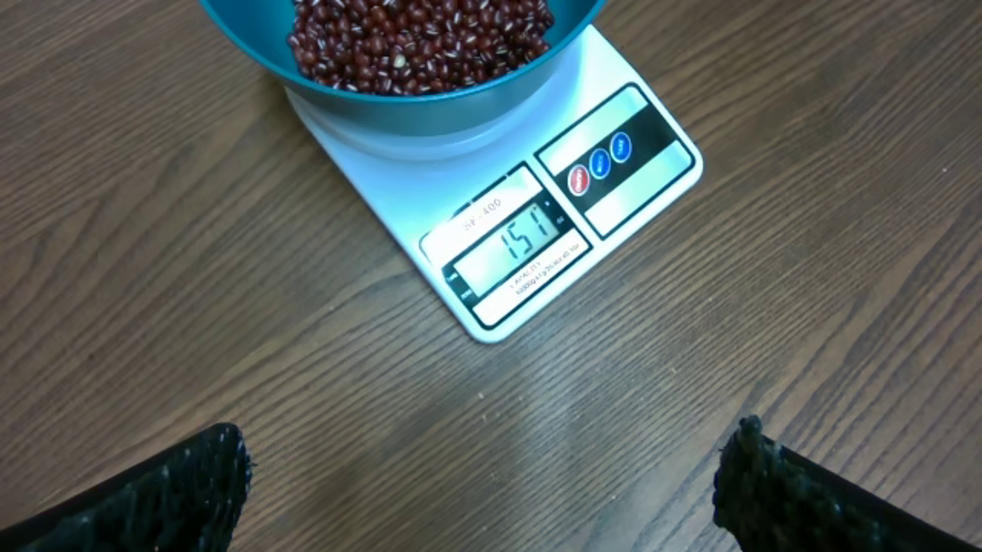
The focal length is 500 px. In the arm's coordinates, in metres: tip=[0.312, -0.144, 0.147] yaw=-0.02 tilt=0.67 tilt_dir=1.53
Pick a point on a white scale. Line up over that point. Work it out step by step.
White scale: pixel (510, 200)
Where the gripper would land: (486, 413)
Error right in the image ≈ 0.010 m
Error up in the image ≈ 0.104 m
Image right, in the arm's axes = (cos(yaw), sin(yaw)) = (cos(-0.02), sin(-0.02)) = (1.000, -0.020)
Image up, in the arm's axes = (-sin(yaw), cos(yaw)) = (0.020, 1.000)
Move = error right × image right + error up × image up = 0.010 × (1.000, -0.020) + 0.104 × (0.020, 1.000) = (0.012, 0.104) m
New position = tip + move = (0.312, -0.144) + (0.012, 0.104) = (0.324, -0.040) m
Distance to move = √(0.012² + 0.104²) = 0.105 m
Already lined up (within 0.02 m)? 0.105 ≥ 0.02, so no
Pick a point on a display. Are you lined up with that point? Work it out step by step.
Display: pixel (510, 246)
Where the gripper would land: (486, 413)
Error right in the image ≈ 0.010 m
Error up in the image ≈ 0.081 m
Image right, in the arm's axes = (cos(yaw), sin(yaw)) = (cos(-0.02), sin(-0.02)) = (1.000, -0.020)
Image up, in the arm's axes = (-sin(yaw), cos(yaw)) = (0.020, 1.000)
Move = error right × image right + error up × image up = 0.010 × (1.000, -0.020) + 0.081 × (0.020, 1.000) = (0.012, 0.081) m
New position = tip + move = (0.312, -0.144) + (0.012, 0.081) = (0.324, -0.063) m
Distance to move = √(0.012² + 0.081²) = 0.082 m
Lined up (within 0.02 m)? 0.082 ≥ 0.02, so no
